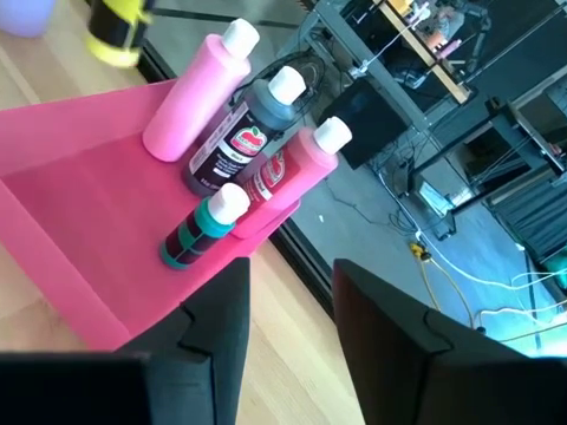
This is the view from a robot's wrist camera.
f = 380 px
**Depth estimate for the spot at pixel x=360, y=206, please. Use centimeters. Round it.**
260 cm

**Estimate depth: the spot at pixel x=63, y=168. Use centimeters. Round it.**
32 cm

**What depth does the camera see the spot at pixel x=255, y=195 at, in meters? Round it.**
0.38 m

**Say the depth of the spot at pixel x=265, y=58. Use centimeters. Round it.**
294 cm

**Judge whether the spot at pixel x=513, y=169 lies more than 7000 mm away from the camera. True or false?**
false

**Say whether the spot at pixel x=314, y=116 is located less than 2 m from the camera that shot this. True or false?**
false

